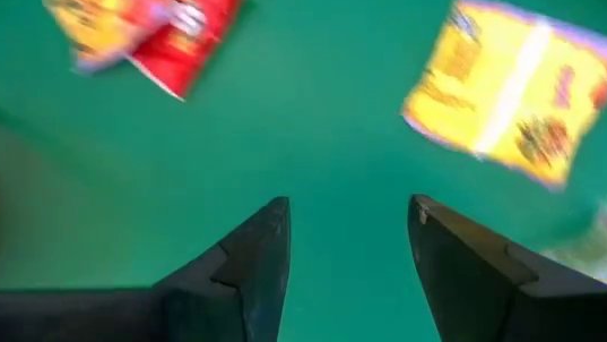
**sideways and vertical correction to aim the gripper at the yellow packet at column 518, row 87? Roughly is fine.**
Right: 88mm, up: 24mm.

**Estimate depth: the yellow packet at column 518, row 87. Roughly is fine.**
175mm.

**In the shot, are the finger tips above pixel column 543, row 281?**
Yes.

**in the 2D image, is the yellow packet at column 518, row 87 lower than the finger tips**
No.

